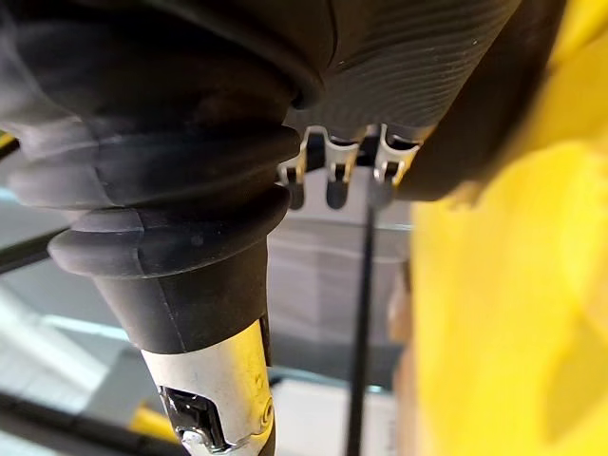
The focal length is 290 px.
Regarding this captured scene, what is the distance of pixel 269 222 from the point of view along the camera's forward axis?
73mm

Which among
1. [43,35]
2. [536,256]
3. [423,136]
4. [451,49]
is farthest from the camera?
[536,256]

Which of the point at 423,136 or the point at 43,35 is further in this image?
the point at 423,136

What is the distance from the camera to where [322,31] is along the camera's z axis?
55mm

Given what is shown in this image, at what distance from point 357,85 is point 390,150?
0.208 ft

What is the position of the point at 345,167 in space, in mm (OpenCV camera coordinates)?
(28, -42, 168)

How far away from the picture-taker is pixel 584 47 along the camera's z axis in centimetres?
13.6

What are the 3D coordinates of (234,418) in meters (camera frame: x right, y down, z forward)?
(-0.020, 0.057, 0.091)

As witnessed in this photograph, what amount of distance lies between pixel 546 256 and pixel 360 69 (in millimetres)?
154

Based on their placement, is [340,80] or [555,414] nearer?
[340,80]

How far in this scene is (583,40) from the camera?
136 millimetres

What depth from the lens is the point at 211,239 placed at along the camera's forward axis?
6.4 centimetres

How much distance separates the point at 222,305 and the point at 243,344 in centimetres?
1.7

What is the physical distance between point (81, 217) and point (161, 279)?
0.84 inches

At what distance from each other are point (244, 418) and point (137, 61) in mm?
98

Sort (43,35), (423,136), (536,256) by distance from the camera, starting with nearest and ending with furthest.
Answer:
(43,35) < (423,136) < (536,256)

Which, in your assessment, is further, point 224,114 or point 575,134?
point 575,134

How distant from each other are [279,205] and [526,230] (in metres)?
0.17

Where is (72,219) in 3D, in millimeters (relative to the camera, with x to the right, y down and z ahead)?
(-51, -4, 65)

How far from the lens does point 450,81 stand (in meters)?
0.08

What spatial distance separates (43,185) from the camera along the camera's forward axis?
55mm

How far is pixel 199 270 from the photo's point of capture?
0.07m

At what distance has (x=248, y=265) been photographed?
0.259 feet
